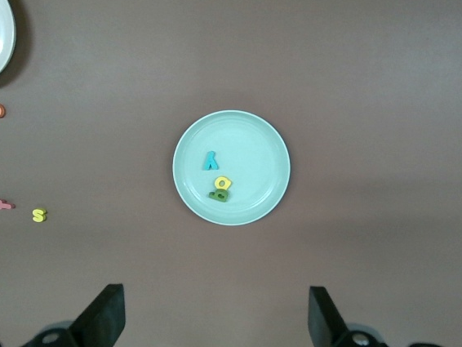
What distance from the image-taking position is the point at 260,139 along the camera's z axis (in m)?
0.539

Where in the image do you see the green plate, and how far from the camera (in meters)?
[255, 145], 0.542 meters

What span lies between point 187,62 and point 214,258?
0.353m

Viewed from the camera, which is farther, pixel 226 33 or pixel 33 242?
pixel 33 242

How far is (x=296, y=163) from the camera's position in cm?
55.3

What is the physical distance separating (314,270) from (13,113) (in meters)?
0.609

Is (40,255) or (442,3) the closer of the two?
(442,3)

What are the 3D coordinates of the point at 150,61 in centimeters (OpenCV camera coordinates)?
(-13.5, -18.7, 53.0)

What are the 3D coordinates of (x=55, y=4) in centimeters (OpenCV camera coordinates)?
(-28.4, -27.3, 51.9)

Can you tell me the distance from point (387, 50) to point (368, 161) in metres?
0.185

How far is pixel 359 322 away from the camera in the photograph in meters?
0.610

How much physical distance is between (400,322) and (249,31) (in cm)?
61.6

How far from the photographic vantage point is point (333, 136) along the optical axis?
54.2cm

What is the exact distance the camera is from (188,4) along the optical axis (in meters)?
0.511

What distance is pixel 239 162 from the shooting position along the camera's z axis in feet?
1.807

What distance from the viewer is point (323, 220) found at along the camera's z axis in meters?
0.571

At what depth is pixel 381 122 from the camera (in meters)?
0.535

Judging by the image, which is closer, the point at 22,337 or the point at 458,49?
the point at 458,49
